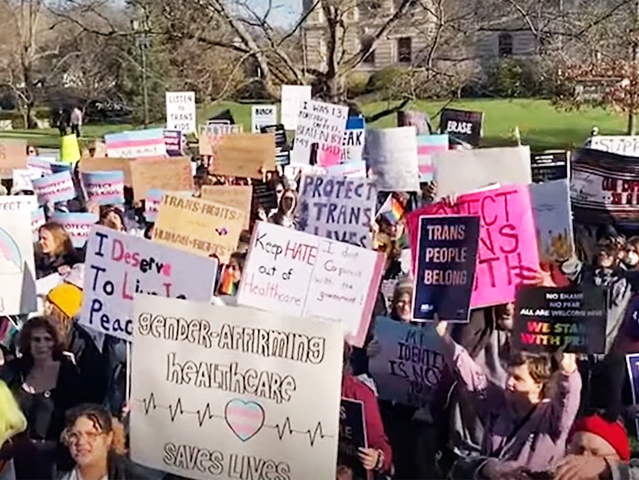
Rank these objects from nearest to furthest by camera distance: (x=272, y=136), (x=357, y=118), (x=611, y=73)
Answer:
(x=272, y=136)
(x=357, y=118)
(x=611, y=73)

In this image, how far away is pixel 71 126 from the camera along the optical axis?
27936 mm

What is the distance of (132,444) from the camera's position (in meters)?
3.77

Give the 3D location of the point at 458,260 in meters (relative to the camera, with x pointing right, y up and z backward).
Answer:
(0.48, -0.07, -4.20)

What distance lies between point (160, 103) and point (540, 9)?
1976 centimetres

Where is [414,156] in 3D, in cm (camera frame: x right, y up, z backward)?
(65, 57, -828)

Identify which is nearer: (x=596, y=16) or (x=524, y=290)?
(x=524, y=290)

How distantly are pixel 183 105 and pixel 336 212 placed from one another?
32.5 ft

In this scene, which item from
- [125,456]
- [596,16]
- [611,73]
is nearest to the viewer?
[125,456]

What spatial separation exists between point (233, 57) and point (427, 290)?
1490 cm

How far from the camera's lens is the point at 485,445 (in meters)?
4.07

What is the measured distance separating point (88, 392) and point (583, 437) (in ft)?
5.88

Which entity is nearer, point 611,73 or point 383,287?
point 383,287

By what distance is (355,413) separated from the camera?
405 centimetres

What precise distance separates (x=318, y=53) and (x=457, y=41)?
344 centimetres

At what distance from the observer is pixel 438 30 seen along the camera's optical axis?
15.1m

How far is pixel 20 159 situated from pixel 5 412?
661 cm

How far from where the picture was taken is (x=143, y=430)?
3.73 meters

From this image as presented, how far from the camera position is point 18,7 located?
38549 millimetres

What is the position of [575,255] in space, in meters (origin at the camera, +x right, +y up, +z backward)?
(1.10, -0.07, -5.21)

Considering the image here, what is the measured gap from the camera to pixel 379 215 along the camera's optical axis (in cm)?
721

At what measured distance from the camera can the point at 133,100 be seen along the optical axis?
3737 centimetres

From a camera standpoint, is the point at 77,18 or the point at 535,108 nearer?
the point at 77,18
